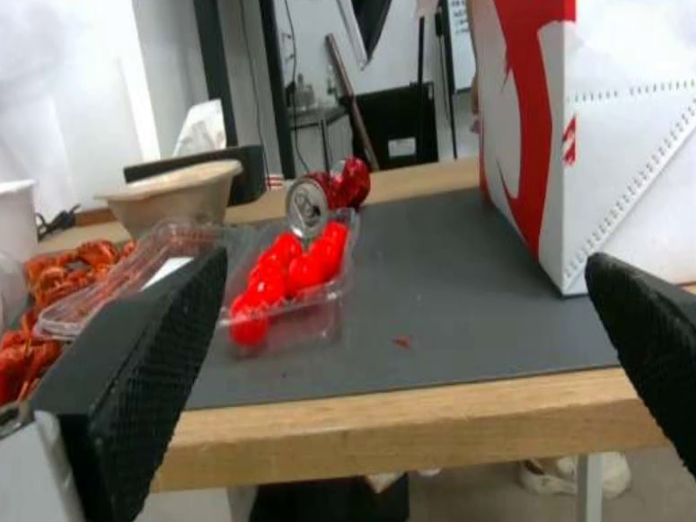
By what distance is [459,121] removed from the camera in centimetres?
255.9

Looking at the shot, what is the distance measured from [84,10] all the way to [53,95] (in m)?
0.151

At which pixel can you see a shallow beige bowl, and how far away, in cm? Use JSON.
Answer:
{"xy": [174, 195], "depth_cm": 53.5}

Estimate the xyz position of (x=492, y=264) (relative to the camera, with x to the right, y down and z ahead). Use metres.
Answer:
(0.117, 0.002, 0.349)

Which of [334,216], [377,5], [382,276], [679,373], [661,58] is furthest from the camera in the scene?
[377,5]

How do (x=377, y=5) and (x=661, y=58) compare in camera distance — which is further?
(x=377, y=5)

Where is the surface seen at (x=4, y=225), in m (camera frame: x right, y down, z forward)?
(-0.388, -0.030, 0.506)

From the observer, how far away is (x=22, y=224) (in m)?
0.536

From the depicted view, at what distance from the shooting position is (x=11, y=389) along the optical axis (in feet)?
0.927

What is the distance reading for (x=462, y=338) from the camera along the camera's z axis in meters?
0.264

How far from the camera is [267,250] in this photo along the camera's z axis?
1.282 feet

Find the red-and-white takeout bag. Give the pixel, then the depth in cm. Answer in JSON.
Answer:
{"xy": [654, 98], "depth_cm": 24.8}

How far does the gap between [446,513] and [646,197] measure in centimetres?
105.1

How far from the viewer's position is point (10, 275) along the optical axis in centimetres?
39.4

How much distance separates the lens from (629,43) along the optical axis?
0.794 feet

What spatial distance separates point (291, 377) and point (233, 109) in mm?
873

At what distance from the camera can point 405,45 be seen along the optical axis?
8.697ft

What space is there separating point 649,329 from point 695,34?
0.755 feet

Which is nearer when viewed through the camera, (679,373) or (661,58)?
(679,373)

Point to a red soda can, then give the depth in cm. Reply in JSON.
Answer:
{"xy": [321, 191], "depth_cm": 50.1}
